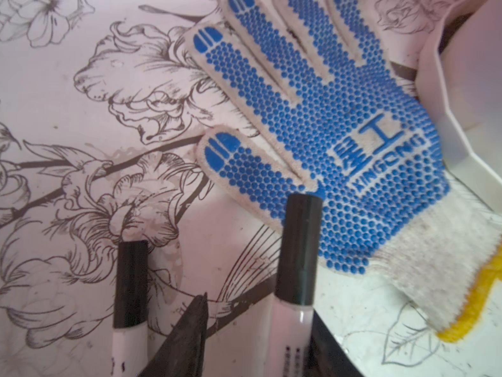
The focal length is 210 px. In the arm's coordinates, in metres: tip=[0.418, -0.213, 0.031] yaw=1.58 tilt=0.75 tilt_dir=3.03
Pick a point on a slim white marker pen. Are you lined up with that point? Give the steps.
Slim white marker pen: at (297, 269)
Where the gripper would land, going straight down: (244, 302)
Offset right in the picture ≈ 0.012 m
Offset up in the picture ≈ 0.017 m
Picture right, in the arm's axes = (cos(yaw), sin(yaw)) = (cos(1.58), sin(1.58)) = (-0.009, 1.000)
Picture up, in the arm's axes = (-sin(yaw), cos(yaw)) = (-1.000, -0.009)
Move = offset right · picture right + offset up · picture up = 0.012 · (-0.009, 1.000) + 0.017 · (-1.000, -0.009) = (-0.017, 0.012) m
Goal = tip + move = (0.418, -0.213) + (-0.017, 0.012) = (0.401, -0.201) m
Length of the move = √((-0.017)² + 0.012²) = 0.021 m
Lined up (within 0.02 m)? 0.021 ≥ 0.02, so no
